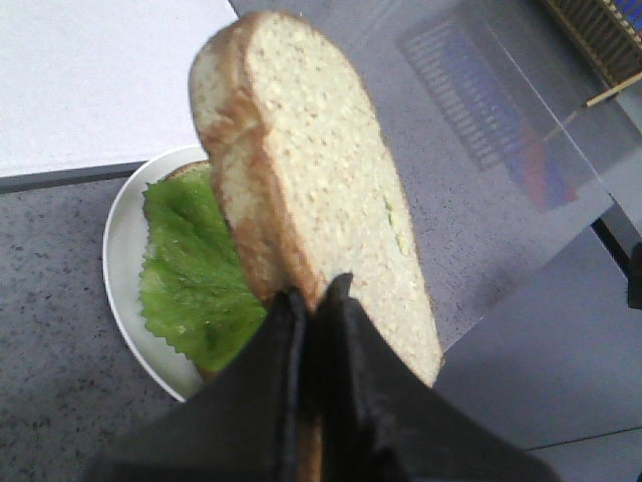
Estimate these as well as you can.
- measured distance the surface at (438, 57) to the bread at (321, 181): 25.1 inches
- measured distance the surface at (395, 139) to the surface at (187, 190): 11.6 inches
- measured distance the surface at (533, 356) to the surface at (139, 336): 38.0 inches
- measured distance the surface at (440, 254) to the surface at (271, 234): 14.5 inches
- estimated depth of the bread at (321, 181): 5.2 inches
